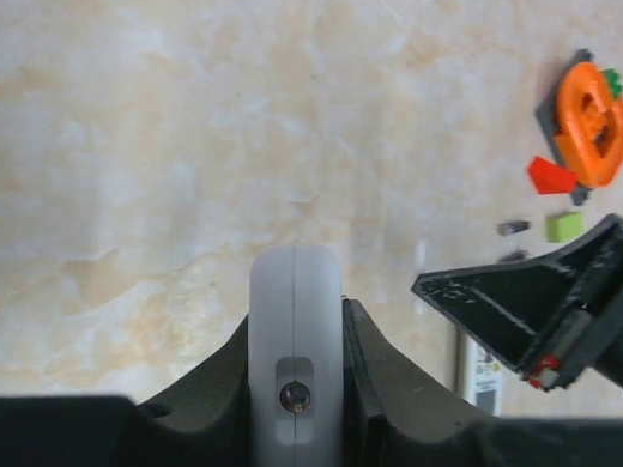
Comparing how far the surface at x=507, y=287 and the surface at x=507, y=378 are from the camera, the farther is the surface at x=507, y=378.
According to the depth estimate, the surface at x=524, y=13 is 0.533m from the camera.
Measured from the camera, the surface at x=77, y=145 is 0.280m away.
